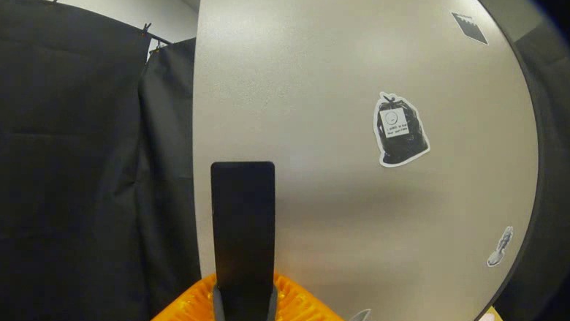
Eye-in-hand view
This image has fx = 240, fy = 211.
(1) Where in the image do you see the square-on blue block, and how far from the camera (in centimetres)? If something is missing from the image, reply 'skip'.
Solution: skip
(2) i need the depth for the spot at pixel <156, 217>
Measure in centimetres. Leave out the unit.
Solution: 50.1
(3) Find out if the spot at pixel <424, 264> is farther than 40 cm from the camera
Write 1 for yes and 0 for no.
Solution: 0
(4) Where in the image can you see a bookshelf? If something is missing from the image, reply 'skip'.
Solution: skip
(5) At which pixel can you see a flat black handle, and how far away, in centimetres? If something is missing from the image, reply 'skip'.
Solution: <243, 243>, 12.0 cm
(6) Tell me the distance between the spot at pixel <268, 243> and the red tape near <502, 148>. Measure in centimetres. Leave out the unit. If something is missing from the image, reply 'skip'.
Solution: skip
